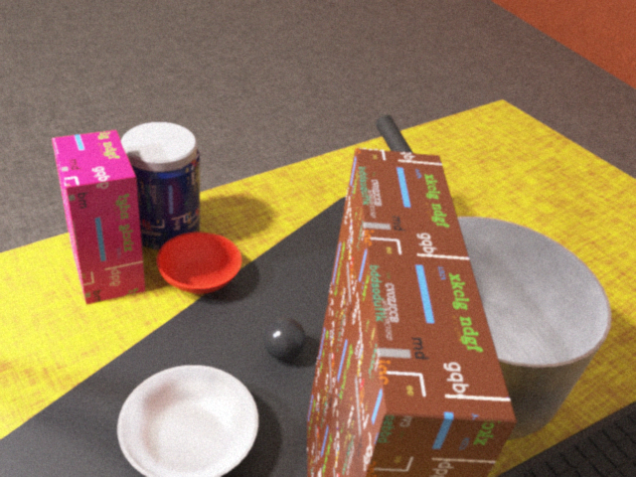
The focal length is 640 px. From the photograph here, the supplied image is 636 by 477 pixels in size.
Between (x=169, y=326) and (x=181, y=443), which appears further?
(x=169, y=326)

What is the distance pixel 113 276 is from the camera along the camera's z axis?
67.3 cm

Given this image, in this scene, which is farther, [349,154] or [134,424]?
[349,154]

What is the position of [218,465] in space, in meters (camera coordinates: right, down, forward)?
(-0.085, 0.193, 0.548)

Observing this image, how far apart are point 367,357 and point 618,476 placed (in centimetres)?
39.6

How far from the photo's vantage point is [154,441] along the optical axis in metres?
0.564

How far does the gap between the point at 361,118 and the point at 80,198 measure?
6.994 feet

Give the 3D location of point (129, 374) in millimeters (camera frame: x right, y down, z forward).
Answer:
(-182, 131, 620)

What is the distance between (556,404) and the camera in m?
0.598

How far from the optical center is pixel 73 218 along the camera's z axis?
606 millimetres

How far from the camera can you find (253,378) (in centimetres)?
63.3

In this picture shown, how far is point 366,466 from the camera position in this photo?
0.957 ft

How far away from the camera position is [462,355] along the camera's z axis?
0.950 feet

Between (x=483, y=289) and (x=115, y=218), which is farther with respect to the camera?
(x=483, y=289)

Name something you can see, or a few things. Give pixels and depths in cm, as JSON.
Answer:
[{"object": "box", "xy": [404, 336], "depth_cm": 29.4}, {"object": "jar", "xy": [165, 181], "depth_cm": 69.1}, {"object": "bowl", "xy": [188, 423], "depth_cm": 58.2}]

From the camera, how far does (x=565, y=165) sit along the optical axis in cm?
101.3

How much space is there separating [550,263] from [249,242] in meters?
0.346

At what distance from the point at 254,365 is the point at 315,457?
15.9 centimetres
